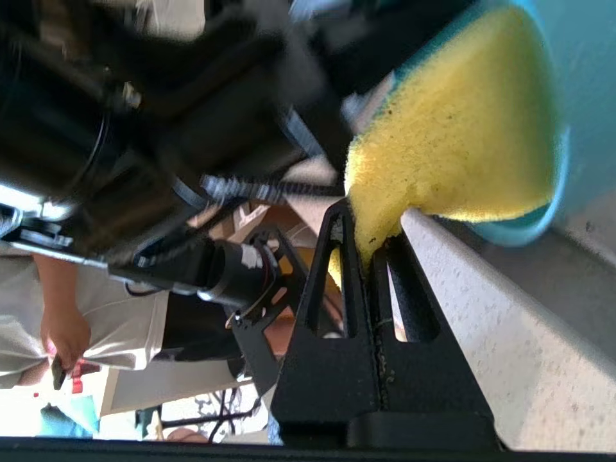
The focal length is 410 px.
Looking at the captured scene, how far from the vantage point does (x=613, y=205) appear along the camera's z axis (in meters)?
0.43

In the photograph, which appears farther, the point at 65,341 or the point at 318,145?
the point at 65,341

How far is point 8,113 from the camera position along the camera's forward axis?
0.15 m

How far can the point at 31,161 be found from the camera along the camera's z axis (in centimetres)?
16.3

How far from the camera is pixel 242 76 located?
17.4 cm

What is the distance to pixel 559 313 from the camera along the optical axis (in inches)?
11.84

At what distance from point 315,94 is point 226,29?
5.2 cm

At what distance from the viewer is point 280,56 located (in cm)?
16.9

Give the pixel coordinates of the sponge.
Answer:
[461,129]

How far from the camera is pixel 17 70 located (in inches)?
5.83

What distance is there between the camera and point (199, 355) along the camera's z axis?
1191 mm

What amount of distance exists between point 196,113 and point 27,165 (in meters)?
0.07

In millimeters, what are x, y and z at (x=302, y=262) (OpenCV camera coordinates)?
(-8, 42, 557)

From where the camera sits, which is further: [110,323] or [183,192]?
[110,323]

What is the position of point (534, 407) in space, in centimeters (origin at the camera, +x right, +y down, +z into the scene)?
(16.7, 13.0, 29.9)

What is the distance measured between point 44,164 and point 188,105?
0.06 meters

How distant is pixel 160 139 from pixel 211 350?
43.18 inches

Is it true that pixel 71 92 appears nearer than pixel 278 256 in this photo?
Yes
